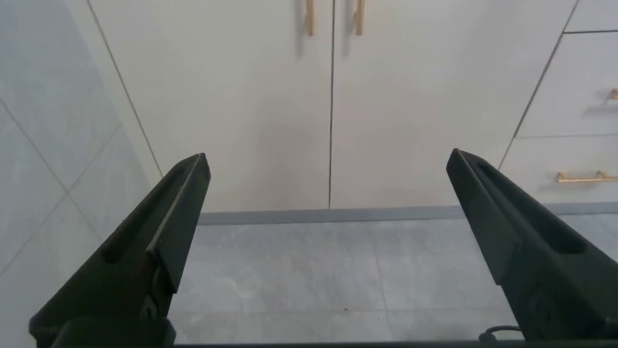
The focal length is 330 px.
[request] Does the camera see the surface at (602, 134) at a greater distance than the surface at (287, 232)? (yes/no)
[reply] No.
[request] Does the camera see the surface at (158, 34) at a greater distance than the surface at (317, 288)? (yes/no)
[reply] No.
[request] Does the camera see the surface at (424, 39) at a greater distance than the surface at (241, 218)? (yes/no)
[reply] No.
